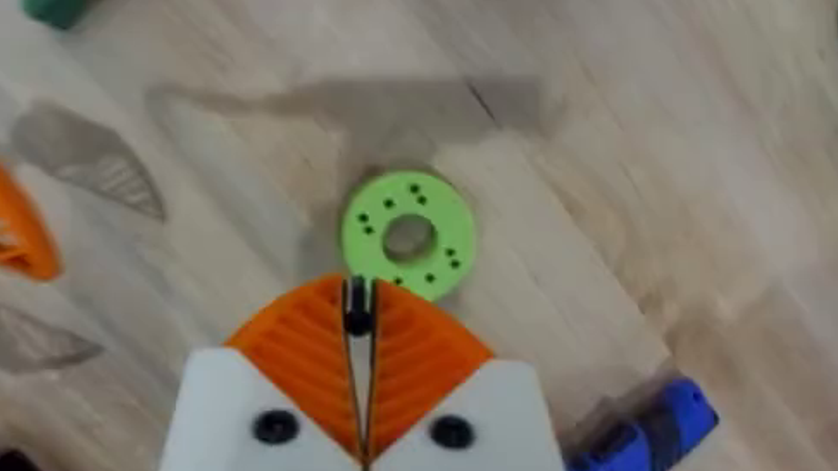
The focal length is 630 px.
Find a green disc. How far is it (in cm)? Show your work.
Location: (406, 233)
Edges: (346, 207), (473, 252)
Apparent size = sqrt((473 - 346)**2 + (252 - 207)**2) = 135 px
Actual size ~ 8.9 cm
Depth = focal length * actual size / apparent size = 630 * 8.9 / 135 = 41.5 cm
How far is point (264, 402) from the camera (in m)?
0.147
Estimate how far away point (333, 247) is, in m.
0.431
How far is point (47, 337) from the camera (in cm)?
43.5
